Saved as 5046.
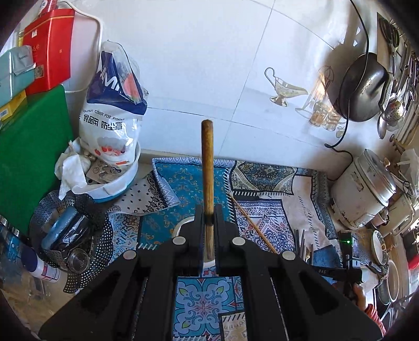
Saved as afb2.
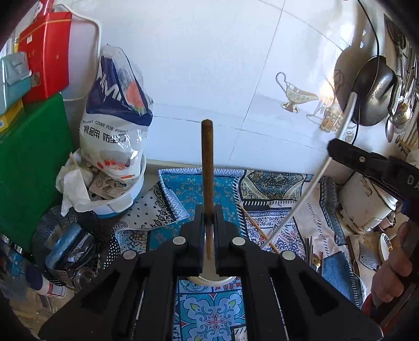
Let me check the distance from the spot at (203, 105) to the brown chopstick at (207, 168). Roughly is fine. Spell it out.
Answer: Twenty-six centimetres.
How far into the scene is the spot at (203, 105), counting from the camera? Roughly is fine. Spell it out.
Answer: Thirty-two centimetres.
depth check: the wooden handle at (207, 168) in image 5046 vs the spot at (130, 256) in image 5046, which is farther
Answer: The wooden handle at (207, 168) in image 5046.
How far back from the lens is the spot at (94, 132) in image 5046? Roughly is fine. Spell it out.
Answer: Twenty-four centimetres.
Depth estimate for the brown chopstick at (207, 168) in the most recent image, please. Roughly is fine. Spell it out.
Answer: Nine centimetres.
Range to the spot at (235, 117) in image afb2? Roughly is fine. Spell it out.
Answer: Thirty-four centimetres.
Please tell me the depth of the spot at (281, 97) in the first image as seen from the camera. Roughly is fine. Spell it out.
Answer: Thirty-three centimetres.
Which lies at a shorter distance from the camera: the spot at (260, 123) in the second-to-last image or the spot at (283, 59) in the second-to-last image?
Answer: The spot at (283, 59) in the second-to-last image.
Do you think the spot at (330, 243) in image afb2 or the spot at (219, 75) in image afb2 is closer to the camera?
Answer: The spot at (219, 75) in image afb2.
